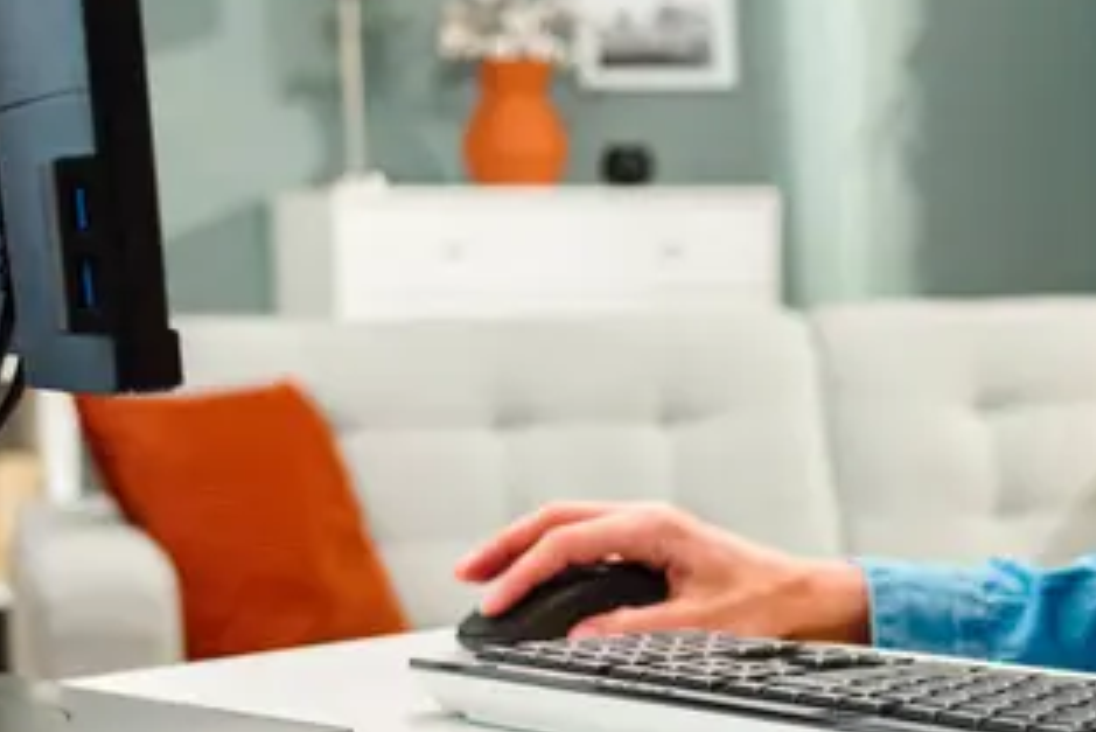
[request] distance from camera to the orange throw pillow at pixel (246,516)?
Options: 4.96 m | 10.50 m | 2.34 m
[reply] 4.96 m
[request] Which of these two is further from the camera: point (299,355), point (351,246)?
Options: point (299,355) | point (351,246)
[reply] point (351,246)
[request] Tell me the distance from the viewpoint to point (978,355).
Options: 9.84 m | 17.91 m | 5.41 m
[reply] 5.41 m
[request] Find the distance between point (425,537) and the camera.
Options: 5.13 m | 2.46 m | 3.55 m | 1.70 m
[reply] 5.13 m
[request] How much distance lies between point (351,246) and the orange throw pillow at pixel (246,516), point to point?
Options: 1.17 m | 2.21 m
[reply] 2.21 m
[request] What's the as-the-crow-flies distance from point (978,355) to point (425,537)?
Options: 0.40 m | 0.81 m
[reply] 0.81 m
